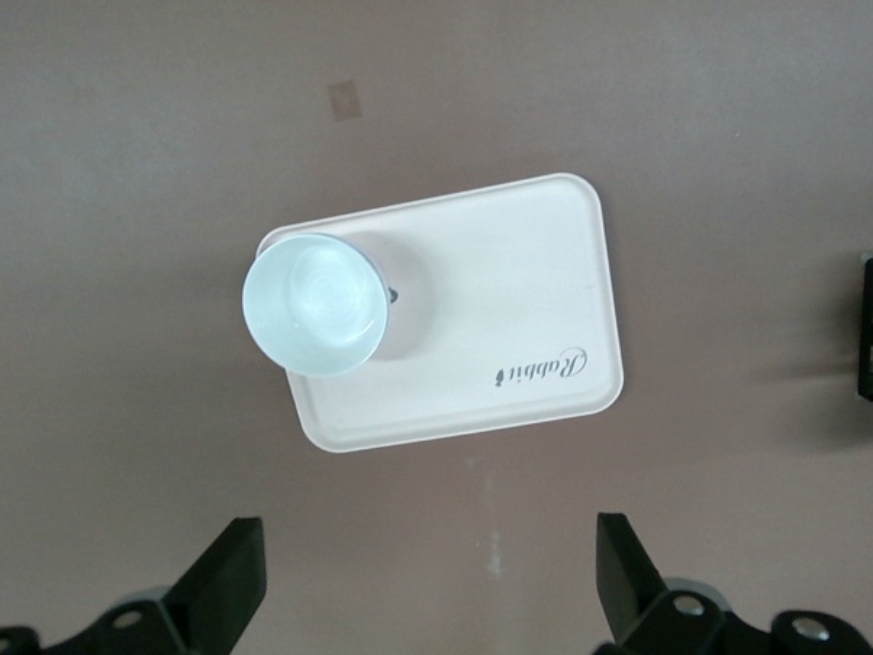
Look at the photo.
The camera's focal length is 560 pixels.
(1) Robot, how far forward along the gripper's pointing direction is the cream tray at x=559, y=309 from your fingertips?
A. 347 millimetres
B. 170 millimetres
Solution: A
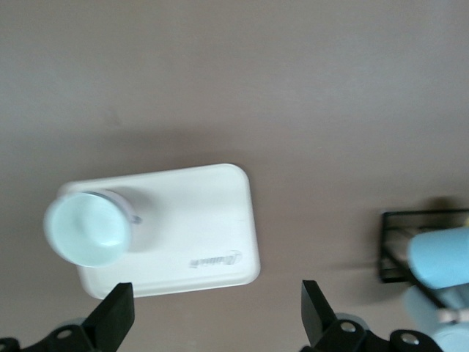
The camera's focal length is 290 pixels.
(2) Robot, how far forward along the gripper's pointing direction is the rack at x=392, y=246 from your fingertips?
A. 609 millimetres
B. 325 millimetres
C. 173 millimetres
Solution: B
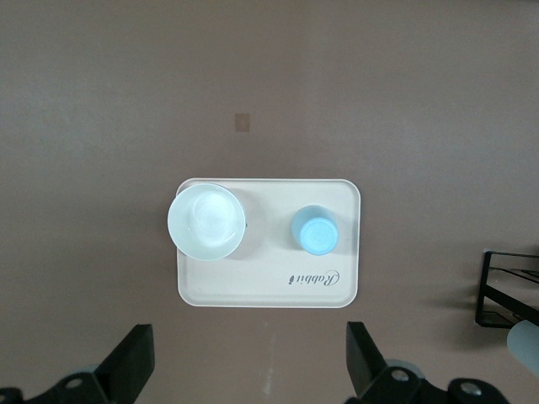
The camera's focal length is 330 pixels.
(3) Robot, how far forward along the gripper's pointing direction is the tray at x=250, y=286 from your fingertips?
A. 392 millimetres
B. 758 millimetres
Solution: A
